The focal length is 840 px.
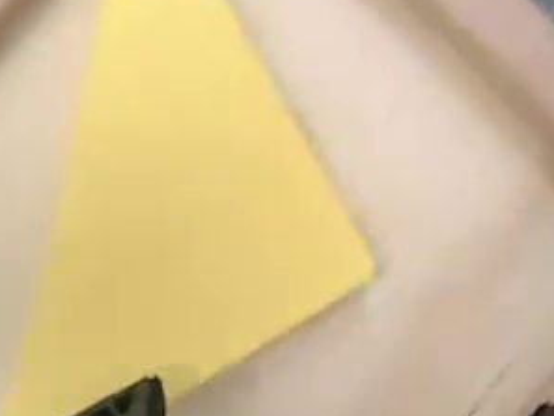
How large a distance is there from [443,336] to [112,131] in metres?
0.06

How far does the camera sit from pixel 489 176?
0.458ft

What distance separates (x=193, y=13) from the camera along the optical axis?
12.4 cm

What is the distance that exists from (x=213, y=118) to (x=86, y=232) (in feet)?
0.08

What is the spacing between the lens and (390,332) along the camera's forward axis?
136mm

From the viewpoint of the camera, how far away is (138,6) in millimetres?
122

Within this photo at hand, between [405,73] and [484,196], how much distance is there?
24 mm

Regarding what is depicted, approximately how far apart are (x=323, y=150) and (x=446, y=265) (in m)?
0.03

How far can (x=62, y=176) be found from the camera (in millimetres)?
126

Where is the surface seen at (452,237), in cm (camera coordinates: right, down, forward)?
(2.8, 0.5, 13.8)

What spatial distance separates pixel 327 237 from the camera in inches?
5.04

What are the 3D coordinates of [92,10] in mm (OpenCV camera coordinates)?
(-28, -30, 127)

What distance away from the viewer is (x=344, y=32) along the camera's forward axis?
0.14 meters

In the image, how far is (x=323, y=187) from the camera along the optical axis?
0.419ft

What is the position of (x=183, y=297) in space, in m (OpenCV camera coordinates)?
(-0.014, 0.013, 0.124)

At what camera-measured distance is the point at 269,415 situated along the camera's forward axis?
0.433ft
